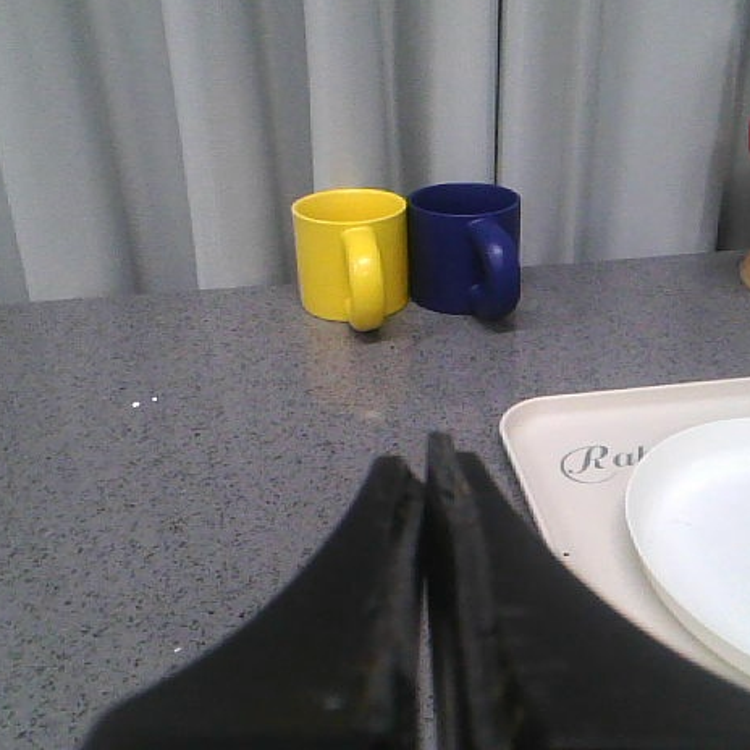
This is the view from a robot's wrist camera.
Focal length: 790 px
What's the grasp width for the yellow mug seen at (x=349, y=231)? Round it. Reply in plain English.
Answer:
My estimate is 0.08m.
